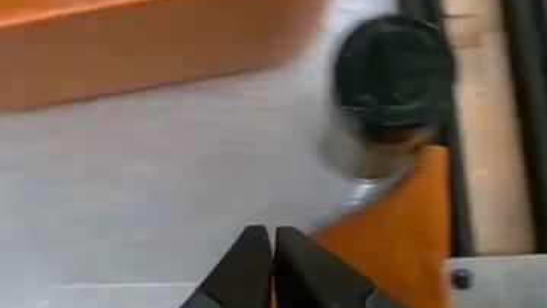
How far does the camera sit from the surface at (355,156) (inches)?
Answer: Its depth is about 9.3 in.
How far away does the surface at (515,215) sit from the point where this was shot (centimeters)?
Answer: Somewhere near 25.6 cm.
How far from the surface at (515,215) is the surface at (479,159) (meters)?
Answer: Roughly 0.033 m.
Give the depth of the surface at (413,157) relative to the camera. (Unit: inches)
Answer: Looks like 9.0 in.
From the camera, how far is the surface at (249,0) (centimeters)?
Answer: Depth: 19.3 cm.
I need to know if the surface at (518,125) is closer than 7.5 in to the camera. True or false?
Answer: false
